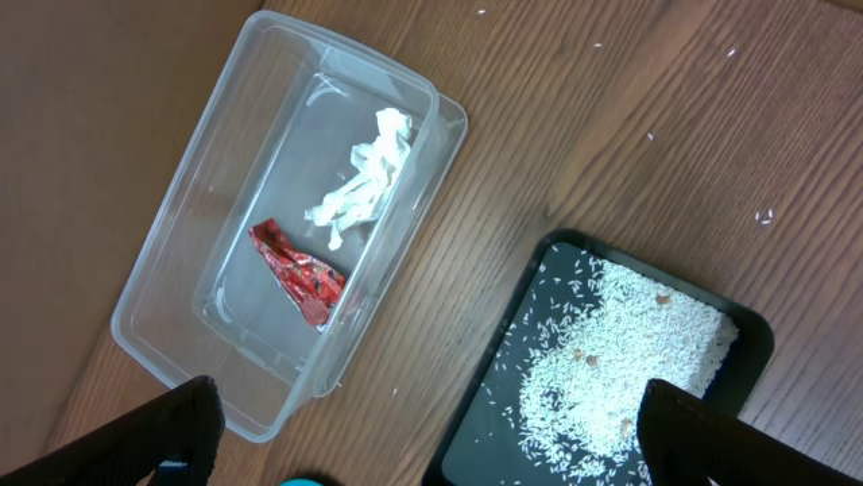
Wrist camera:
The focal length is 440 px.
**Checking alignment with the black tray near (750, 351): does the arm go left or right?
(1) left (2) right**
2

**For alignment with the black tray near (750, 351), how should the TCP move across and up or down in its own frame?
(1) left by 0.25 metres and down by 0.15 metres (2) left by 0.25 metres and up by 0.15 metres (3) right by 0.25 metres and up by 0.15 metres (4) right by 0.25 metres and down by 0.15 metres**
4

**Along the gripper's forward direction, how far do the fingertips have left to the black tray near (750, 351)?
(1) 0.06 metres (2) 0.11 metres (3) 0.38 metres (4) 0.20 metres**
4

